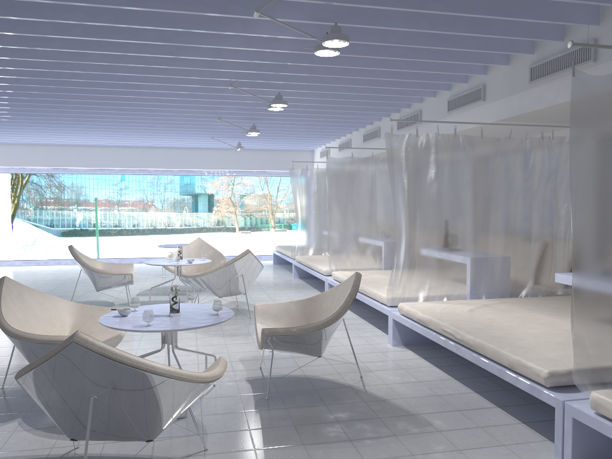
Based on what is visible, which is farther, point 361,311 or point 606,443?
point 361,311

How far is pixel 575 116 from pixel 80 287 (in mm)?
7371

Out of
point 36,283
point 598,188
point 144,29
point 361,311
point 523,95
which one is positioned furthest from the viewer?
point 36,283

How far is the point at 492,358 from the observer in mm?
3121

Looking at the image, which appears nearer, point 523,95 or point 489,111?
point 523,95

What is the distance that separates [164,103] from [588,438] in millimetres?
5529

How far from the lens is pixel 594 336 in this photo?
100 inches

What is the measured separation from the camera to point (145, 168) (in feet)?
36.3

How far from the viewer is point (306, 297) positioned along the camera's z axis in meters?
7.11

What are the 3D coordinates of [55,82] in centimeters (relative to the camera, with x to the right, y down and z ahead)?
(-258, -152, 546)

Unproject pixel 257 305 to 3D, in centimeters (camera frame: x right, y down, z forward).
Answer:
(-37, 58, 406)

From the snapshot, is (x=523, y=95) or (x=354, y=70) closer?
(x=523, y=95)

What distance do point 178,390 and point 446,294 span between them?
10.4 ft

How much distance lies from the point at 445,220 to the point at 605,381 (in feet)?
7.83

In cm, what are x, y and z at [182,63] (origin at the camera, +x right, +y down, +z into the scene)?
(-110, -148, 472)

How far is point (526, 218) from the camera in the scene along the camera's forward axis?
4953 mm

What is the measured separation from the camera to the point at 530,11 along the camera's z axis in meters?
3.50

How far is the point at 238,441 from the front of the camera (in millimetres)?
2751

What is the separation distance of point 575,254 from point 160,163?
9775mm

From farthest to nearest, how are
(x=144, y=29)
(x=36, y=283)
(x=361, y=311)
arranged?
(x=36, y=283) → (x=361, y=311) → (x=144, y=29)

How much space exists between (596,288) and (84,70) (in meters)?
4.49

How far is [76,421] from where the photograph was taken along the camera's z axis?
2.21 m

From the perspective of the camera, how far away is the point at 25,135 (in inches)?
377
